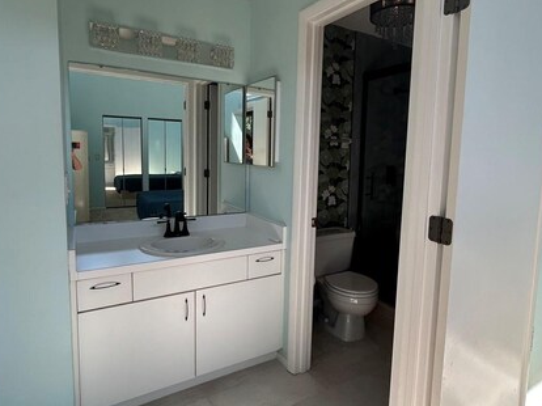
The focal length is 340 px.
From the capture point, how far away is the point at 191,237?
2.27 meters

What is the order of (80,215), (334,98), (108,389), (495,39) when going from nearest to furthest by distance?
(495,39)
(108,389)
(80,215)
(334,98)

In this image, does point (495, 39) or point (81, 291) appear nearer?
point (495, 39)

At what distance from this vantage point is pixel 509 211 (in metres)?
1.23

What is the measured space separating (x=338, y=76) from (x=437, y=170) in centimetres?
209

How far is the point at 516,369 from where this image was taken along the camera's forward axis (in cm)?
143

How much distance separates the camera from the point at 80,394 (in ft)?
5.63

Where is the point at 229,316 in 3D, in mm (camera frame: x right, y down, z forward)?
(-222, 644, 2026)

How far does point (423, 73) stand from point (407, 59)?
221 centimetres

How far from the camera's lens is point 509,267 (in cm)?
129

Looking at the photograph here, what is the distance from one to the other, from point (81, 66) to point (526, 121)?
222cm

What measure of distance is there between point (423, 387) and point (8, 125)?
71.9 inches

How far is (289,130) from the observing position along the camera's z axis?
6.70 ft

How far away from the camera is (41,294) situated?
152 cm

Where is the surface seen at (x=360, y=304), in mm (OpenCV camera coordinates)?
(638, 701, 2378)

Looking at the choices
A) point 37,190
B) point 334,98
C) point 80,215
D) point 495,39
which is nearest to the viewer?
point 495,39

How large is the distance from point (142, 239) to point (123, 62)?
3.53 ft

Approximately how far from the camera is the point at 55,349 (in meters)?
1.59

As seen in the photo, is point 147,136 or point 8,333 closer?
point 8,333

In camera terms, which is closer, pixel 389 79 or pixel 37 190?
pixel 37 190

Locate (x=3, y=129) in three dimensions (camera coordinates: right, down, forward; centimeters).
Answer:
(-99, -28, 136)

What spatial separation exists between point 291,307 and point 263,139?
3.57 feet

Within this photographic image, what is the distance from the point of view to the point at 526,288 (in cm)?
138
